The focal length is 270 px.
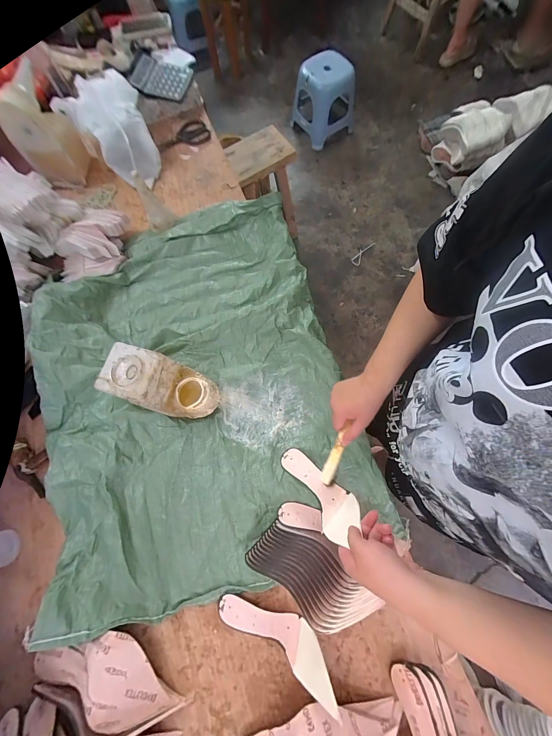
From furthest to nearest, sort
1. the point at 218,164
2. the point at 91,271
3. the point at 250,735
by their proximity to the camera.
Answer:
the point at 218,164
the point at 91,271
the point at 250,735

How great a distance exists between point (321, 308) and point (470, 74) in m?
1.495

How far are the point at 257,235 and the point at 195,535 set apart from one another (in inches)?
28.06

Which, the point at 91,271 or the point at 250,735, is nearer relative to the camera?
the point at 250,735

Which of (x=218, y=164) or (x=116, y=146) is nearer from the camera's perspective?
(x=116, y=146)

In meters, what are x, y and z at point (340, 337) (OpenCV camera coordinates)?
(0.324, -0.156, 1.367)

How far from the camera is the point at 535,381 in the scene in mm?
180

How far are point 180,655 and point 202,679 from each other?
0.054m

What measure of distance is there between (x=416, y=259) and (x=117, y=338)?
4.644 feet

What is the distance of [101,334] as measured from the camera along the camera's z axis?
0.616 m

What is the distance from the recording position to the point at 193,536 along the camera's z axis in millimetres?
537

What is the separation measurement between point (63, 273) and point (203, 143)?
538 millimetres

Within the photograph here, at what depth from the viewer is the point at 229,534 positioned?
52.7 centimetres

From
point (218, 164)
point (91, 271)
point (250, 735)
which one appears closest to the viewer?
point (250, 735)

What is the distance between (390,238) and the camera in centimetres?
148.2

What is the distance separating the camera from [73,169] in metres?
0.710

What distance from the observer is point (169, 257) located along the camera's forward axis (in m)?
0.691

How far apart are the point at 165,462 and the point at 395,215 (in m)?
1.636

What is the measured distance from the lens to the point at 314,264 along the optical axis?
144.5 cm

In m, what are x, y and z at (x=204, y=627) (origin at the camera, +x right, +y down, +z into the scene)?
(-0.132, 0.480, 0.501)

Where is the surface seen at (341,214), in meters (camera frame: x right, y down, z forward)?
(0.365, -0.858, 1.512)

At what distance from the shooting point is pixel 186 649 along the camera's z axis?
490 mm

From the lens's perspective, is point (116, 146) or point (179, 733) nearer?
point (179, 733)
